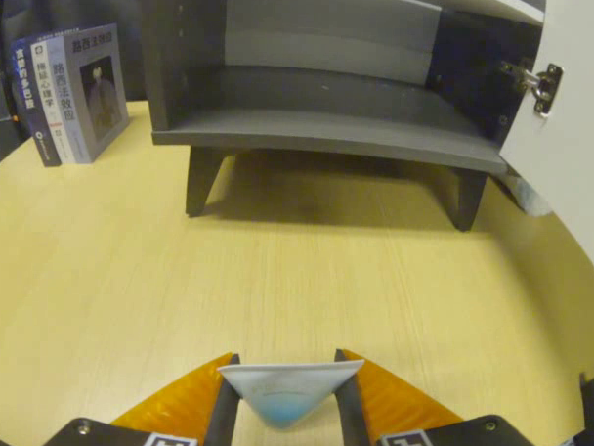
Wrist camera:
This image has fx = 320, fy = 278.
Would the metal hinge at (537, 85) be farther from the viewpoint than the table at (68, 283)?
No.

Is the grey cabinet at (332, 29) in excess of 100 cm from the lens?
No.

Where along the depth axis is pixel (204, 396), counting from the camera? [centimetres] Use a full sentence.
The camera is separated from pixel (204, 396) by 10 cm.

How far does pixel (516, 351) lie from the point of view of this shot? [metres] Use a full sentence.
Relative to the camera, pixel (516, 351) sits at a depth of 0.25 m.

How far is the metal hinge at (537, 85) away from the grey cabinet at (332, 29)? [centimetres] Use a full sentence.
The direct distance between the metal hinge at (537, 85) and the grey cabinet at (332, 29) works out to 36 cm.

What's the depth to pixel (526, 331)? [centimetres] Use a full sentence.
Seen from the camera, pixel (526, 331) lies at a depth of 27 cm.

